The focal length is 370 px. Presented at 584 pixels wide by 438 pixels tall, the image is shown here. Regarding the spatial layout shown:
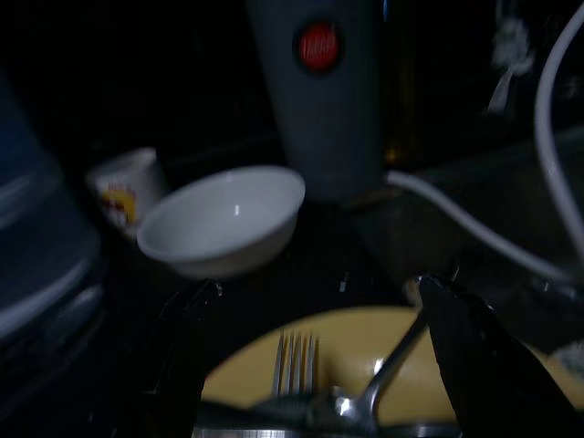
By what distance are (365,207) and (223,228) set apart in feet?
0.521

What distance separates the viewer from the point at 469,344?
8.1cm

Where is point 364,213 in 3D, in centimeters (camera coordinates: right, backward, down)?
(7.7, -40.7, -0.8)

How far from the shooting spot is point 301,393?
0.184m

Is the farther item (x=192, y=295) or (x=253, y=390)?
(x=253, y=390)

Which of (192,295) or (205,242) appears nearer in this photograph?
(192,295)

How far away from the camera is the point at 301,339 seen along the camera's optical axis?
21.5 centimetres

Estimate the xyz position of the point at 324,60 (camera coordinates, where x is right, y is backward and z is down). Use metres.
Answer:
(0.026, -0.318, -0.139)

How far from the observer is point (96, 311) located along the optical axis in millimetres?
306

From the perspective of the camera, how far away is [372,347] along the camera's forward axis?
0.204 m

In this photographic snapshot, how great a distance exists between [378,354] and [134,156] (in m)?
0.350

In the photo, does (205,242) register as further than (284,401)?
Yes

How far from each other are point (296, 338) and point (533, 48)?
44.1 cm

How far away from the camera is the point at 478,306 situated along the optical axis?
84mm

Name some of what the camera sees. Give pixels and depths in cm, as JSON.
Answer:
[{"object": "small cup", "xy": [124, 188], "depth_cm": 38.1}]

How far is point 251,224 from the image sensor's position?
36.0cm

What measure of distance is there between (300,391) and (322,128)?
0.808ft

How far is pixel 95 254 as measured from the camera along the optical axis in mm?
382
